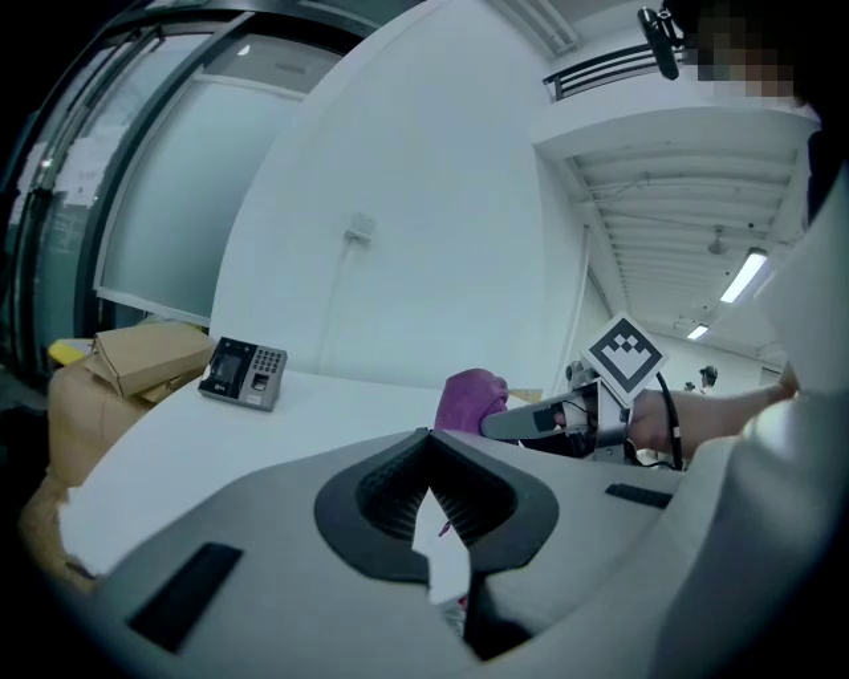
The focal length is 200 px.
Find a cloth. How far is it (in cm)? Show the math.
Pixel: (471, 395)
Edge pixels: (441, 396), (506, 405)
Span in pixels = sqrt((506 - 441)**2 + (405 - 396)**2) = 66 px
Real span ~ 7.4 cm
Depth = focal length * real span / span in pixels = 200 * 7.4 / 66 = 22.4 cm
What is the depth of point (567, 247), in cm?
146.0
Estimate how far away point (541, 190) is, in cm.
112.0
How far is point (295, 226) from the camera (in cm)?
50.3
